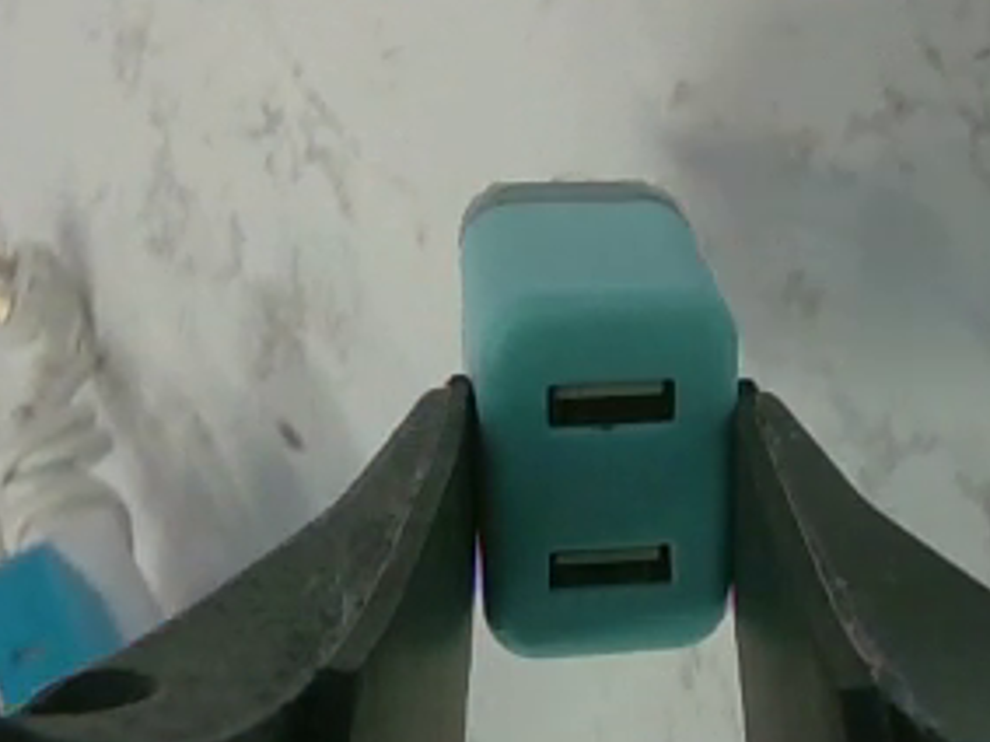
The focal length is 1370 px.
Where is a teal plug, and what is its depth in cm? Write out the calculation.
Location: (599, 323)
Edges: (477, 418), (729, 418)
Size in the image = 729 - 477 = 252 px
Physical size ≈ 2.5 cm
Depth = focal length × physical size / size in the image = 1370 × 2.5 / 252 = 13.6 cm
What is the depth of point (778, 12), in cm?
18.2
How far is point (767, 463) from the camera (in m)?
0.119
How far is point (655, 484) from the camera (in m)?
0.137
